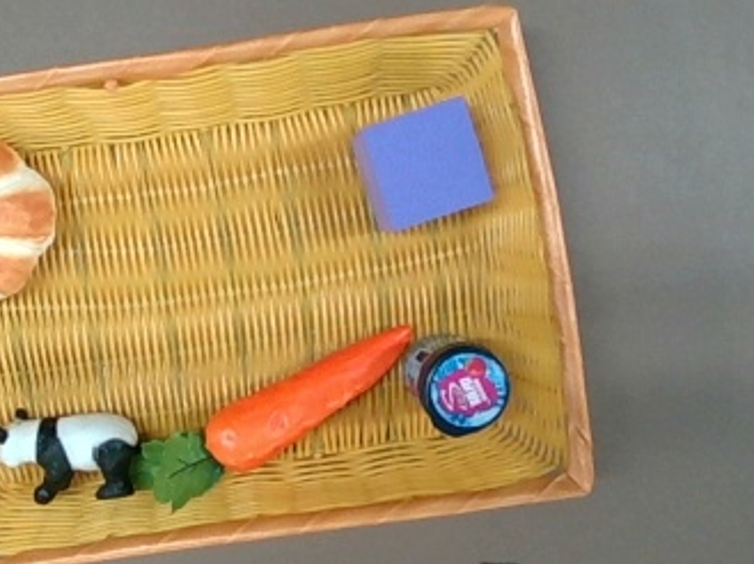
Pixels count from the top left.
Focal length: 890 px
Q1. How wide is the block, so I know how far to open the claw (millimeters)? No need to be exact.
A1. Approximately 67mm.

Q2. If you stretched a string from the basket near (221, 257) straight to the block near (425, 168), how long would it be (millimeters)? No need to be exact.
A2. Approximately 142mm.

